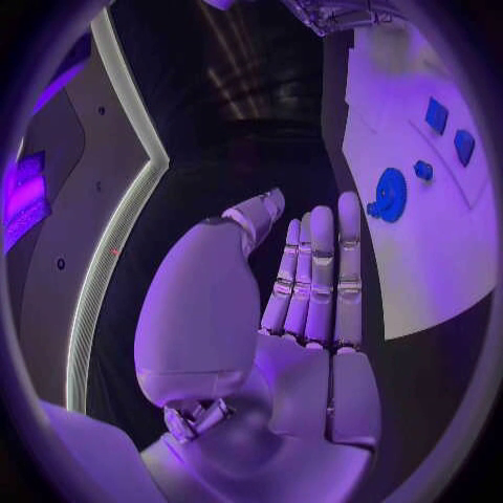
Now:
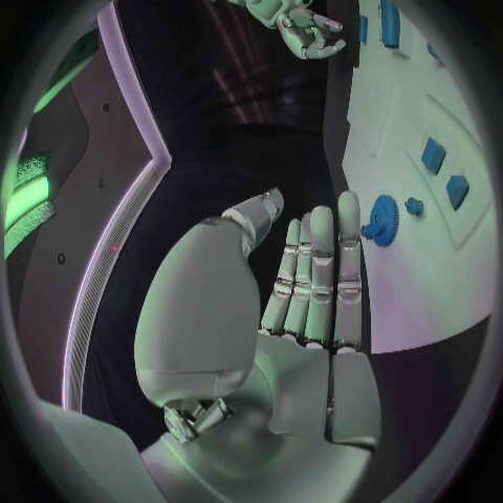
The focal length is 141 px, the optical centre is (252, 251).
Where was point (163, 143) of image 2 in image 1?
[160, 143]
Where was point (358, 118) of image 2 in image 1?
[357, 98]
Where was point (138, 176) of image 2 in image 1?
[136, 178]
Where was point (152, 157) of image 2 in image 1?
[149, 158]
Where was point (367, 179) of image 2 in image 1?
[369, 157]
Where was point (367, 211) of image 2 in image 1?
[372, 188]
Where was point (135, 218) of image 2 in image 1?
[134, 220]
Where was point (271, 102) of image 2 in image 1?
[268, 96]
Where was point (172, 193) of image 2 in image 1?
[170, 193]
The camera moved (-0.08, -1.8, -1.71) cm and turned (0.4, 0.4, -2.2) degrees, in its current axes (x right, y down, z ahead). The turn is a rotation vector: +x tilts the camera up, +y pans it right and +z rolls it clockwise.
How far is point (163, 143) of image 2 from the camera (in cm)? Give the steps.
Same point in image 1: (160, 143)
Lens distortion: too large to triangulate
Estimated depth ≈ 126.3 cm
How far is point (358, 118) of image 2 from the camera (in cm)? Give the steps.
Same point in image 1: (357, 98)
Lens distortion: too large to triangulate
Estimated depth ≈ 18.2 cm
